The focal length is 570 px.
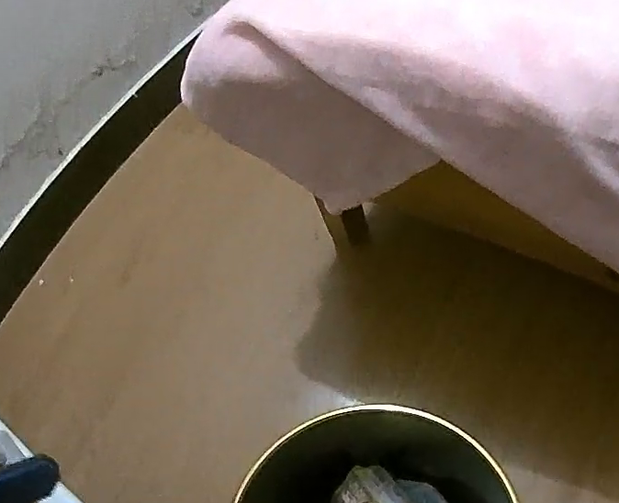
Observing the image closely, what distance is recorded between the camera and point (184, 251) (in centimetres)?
94.2

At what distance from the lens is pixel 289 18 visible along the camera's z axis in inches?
17.48

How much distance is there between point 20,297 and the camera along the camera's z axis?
1.017 m

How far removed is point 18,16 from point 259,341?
0.736 meters

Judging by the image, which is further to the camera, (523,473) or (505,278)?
(505,278)

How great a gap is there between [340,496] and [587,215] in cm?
34.4

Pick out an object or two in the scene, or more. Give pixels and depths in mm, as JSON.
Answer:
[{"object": "dark baseboard", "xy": [11, 262], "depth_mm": 1001}]

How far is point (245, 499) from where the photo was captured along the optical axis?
424mm

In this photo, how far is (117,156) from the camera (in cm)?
114.9

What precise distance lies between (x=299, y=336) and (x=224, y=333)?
11.8 centimetres

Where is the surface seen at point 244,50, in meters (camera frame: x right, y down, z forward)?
(-0.058, -0.175, 0.465)

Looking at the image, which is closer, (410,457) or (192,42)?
(410,457)

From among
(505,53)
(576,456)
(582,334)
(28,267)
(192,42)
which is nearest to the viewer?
(505,53)

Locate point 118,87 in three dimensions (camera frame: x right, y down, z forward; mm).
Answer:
(-397, -354, 1101)

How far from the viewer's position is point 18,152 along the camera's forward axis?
960 mm

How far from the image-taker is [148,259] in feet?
3.141

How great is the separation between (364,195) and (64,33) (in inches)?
30.21

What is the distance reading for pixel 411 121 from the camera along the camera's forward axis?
41.0 cm
